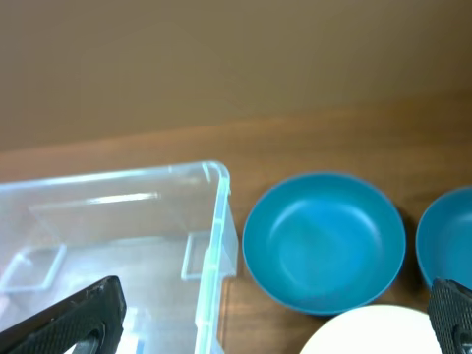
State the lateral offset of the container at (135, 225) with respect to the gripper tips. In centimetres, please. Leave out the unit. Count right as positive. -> -21.5
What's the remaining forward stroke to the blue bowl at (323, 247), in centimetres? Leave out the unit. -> 28.6
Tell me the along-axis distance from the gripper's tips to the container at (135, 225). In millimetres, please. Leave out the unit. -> 311
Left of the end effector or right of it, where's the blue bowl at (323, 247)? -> right
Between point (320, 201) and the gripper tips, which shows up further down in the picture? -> the gripper tips
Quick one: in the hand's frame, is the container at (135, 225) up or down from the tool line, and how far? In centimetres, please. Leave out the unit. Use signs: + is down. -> 18.2
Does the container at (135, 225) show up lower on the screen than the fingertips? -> no
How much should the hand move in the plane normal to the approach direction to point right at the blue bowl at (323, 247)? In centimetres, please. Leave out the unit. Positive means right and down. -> [5.1, 20.0]
